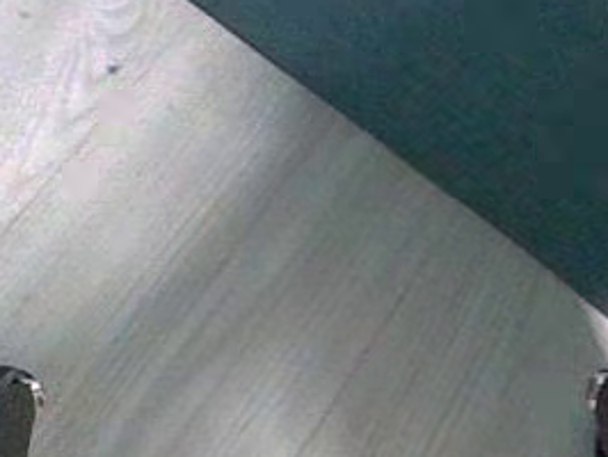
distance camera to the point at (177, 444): 48.6 centimeters
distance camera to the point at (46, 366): 48.4 centimeters
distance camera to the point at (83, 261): 51.4 centimeters
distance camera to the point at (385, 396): 52.8 centimeters
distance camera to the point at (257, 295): 53.2 centimeters
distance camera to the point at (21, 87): 54.7 centimeters
